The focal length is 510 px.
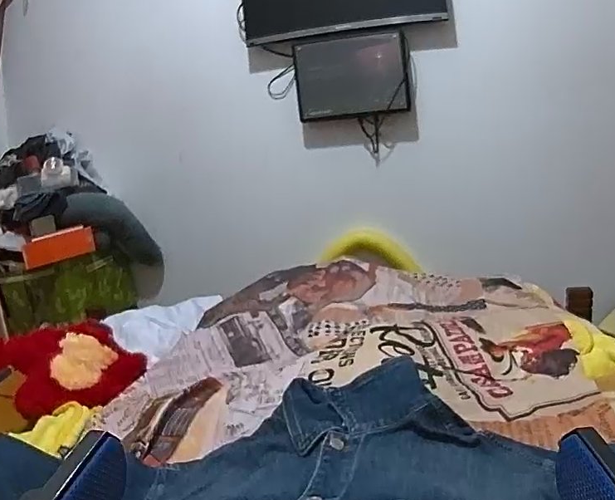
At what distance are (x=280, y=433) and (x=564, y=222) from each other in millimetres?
1496

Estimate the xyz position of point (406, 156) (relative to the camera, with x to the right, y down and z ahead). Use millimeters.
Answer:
(351, -338, 1792)

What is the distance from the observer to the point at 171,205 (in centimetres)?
208.2

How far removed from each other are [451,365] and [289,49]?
1.465 m

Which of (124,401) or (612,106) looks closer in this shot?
(124,401)

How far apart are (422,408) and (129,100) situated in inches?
75.12

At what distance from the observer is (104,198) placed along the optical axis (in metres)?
1.928

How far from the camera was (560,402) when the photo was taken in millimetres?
575

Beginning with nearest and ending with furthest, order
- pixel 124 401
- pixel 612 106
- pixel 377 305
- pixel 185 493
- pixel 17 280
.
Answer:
pixel 185 493, pixel 124 401, pixel 377 305, pixel 612 106, pixel 17 280

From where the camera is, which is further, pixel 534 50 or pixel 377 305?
pixel 534 50

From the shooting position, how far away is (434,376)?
26.28 inches

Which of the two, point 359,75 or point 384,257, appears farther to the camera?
point 384,257

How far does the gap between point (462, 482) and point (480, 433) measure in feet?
0.259

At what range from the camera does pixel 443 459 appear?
494 mm

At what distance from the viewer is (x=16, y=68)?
2.149 m

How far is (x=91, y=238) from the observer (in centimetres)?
177.6

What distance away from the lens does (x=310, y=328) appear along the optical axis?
0.980m

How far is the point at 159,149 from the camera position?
2040mm

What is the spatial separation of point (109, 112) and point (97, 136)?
0.125m

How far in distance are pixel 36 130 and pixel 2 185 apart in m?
0.365

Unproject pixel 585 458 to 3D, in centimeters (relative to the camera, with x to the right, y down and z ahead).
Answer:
(6.3, 4.7, 9.7)

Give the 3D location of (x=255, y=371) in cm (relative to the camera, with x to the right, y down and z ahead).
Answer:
(-8.9, 20.4, 84.1)

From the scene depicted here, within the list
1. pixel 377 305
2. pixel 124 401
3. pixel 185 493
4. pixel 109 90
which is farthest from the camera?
pixel 109 90
